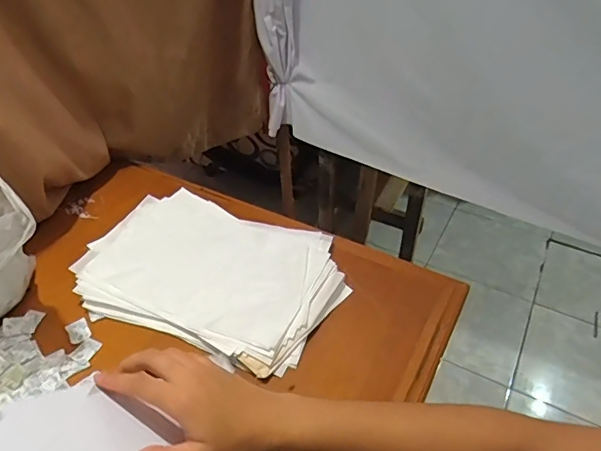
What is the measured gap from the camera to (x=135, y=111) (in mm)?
999

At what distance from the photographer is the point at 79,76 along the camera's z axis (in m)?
0.89

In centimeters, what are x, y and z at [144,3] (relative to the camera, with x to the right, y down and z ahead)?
(-28.7, -40.7, 91.0)

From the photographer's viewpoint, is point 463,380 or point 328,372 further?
point 463,380

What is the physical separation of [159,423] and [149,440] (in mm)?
16

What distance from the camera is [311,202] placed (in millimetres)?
2165

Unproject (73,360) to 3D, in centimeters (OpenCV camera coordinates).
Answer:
(-32.1, 19.2, 67.9)

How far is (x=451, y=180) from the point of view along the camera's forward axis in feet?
3.65

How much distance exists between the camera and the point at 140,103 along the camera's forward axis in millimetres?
996

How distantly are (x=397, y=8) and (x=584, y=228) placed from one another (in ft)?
2.06

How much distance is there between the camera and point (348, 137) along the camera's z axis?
1151mm

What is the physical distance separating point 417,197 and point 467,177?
1.814 feet

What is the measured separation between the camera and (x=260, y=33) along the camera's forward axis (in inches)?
42.94

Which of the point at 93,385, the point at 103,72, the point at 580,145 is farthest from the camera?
the point at 580,145

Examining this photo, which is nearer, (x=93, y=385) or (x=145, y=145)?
(x=93, y=385)

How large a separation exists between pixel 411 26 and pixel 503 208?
1.484 ft

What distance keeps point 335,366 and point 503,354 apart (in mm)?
1150

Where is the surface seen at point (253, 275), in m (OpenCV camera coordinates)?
(-0.076, 0.081, 0.786)

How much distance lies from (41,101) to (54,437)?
678 millimetres

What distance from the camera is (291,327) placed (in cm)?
70.2

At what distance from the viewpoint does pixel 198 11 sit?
102.1 centimetres

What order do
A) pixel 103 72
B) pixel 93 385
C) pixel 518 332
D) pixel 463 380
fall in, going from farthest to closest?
pixel 518 332 → pixel 463 380 → pixel 103 72 → pixel 93 385

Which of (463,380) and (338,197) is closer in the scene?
(463,380)
